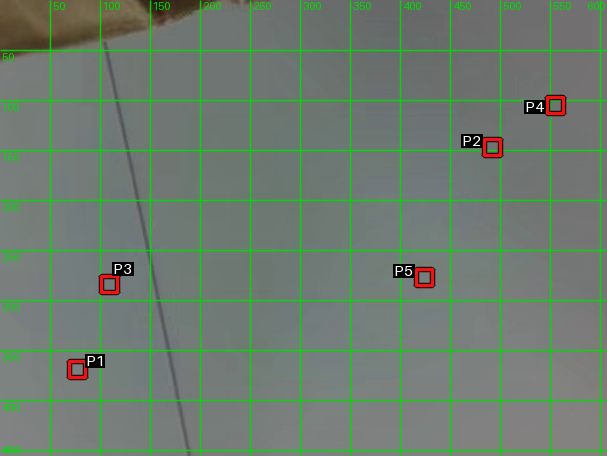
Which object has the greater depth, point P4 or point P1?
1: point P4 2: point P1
2
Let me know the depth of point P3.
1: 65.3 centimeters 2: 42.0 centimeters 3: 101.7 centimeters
1
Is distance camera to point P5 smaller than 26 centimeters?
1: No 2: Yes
1
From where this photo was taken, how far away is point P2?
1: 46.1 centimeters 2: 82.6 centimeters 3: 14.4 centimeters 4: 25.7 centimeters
1
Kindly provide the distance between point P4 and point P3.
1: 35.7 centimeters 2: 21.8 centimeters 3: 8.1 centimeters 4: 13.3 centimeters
1
